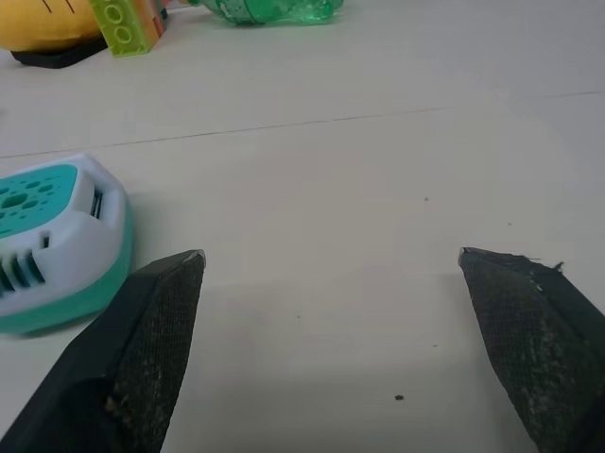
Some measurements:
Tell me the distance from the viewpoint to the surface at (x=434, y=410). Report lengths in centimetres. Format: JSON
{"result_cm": 8.8}

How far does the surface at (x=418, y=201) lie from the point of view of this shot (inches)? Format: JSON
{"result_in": 5.7}

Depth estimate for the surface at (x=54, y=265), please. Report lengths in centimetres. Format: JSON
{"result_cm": 11.0}

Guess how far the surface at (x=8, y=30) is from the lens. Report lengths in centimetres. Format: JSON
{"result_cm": 31.2}

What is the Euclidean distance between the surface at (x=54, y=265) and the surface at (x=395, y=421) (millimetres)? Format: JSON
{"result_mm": 105}

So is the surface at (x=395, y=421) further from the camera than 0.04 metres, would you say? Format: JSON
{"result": true}

